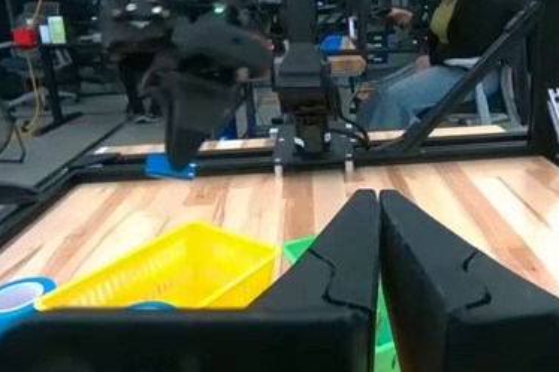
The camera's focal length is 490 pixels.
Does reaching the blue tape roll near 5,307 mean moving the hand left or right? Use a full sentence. In this image, the blue tape roll near 5,307 sits on the gripper's left.
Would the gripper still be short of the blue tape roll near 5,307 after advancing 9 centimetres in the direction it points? yes
